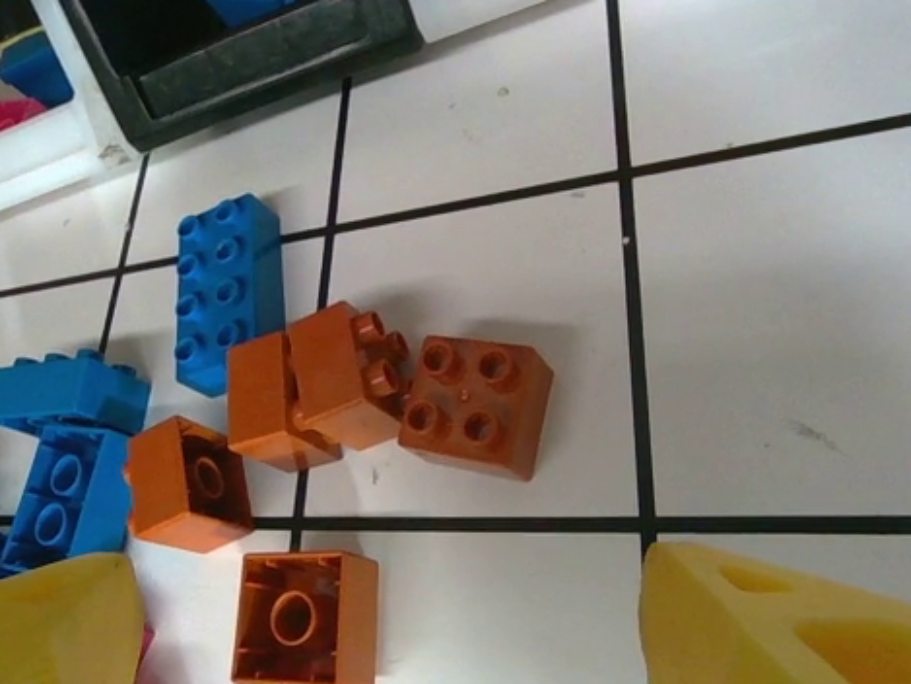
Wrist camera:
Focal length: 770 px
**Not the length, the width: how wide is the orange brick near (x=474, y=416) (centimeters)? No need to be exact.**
roughly 4 cm

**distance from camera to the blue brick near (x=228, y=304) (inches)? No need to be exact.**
Around 10 in.

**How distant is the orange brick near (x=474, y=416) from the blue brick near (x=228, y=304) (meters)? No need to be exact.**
I'd say 0.09 m.

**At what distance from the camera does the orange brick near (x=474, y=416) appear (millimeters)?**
Depth: 191 mm.

